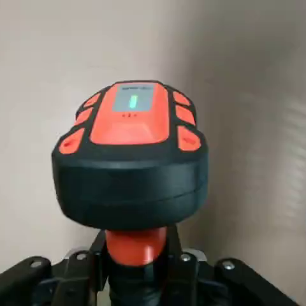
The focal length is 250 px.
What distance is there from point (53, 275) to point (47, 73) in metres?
0.371

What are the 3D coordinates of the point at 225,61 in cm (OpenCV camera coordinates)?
(10.9, -13.7, 37.1)

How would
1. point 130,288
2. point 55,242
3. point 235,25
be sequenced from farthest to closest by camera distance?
point 55,242, point 235,25, point 130,288

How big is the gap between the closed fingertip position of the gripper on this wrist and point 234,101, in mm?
298

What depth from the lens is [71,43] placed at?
15.17 inches

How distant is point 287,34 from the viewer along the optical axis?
354 mm

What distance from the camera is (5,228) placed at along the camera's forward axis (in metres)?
0.497

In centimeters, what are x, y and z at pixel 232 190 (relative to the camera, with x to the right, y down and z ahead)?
(13.9, 6.5, 42.8)

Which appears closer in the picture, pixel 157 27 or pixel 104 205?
pixel 104 205

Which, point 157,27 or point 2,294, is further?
point 157,27

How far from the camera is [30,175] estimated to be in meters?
0.456

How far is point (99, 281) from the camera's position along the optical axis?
0.372 ft

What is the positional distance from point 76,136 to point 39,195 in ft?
1.397

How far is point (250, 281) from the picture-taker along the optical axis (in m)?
0.090

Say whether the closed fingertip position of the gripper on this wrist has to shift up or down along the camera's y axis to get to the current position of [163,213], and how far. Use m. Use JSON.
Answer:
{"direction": "up", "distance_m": 0.032}

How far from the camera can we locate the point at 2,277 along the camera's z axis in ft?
0.303

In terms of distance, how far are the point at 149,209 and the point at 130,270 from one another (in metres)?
0.045

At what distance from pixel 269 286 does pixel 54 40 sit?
1.385ft

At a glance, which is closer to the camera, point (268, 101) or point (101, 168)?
point (101, 168)

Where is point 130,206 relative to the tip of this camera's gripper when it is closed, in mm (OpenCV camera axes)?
(0, -35, -74)

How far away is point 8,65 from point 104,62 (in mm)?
162

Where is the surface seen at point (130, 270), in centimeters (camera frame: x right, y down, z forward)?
(-1.0, 5.3, 11.0)

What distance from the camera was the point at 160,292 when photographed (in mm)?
118

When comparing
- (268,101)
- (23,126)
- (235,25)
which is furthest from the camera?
(23,126)

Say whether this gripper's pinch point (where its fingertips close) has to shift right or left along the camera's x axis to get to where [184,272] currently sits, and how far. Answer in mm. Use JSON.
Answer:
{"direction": "right", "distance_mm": 20}

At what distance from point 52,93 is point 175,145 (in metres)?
0.378

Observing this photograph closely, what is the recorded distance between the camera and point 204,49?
37.0 cm
